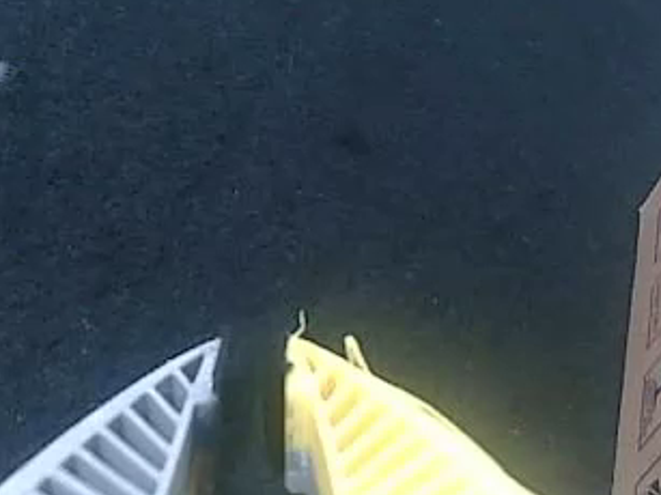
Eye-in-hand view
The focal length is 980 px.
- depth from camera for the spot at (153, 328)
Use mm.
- The camera is 241 mm from the spot at (153, 328).
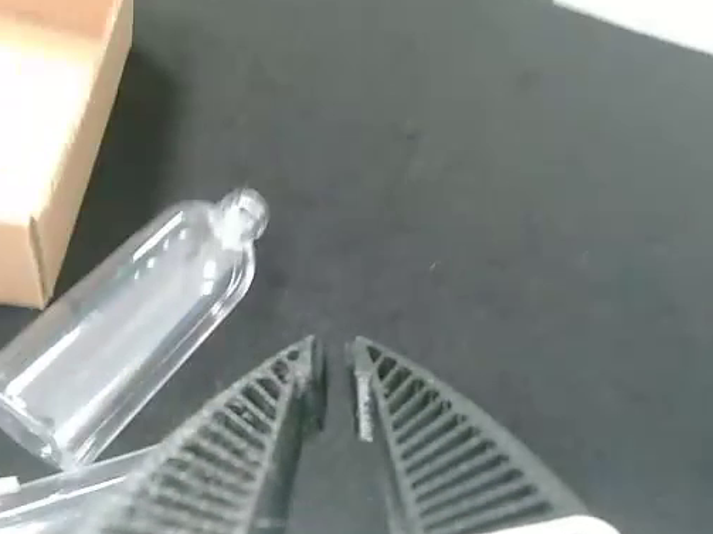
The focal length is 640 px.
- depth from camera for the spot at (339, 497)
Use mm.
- The camera is 225 mm from the spot at (339, 497).
